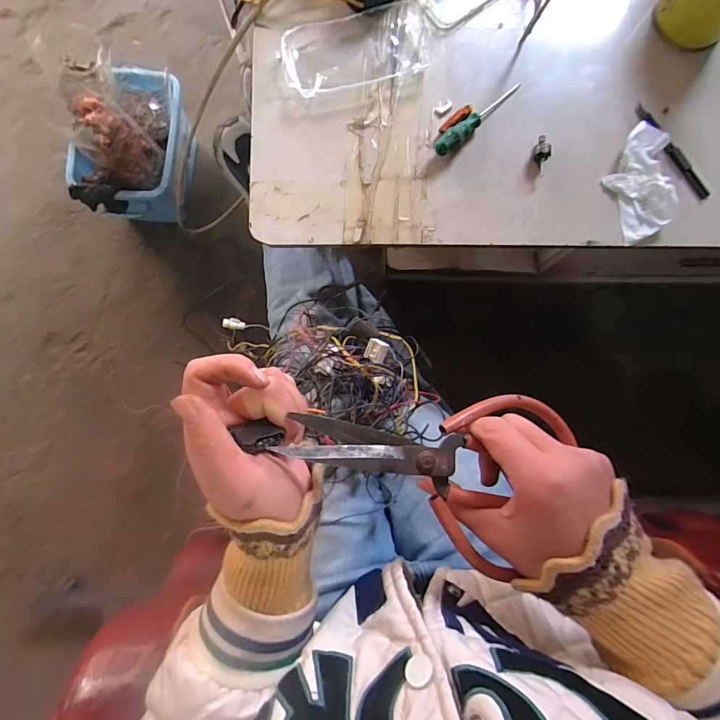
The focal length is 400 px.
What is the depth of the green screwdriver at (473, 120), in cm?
47.4
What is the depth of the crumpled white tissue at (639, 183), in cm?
47.1
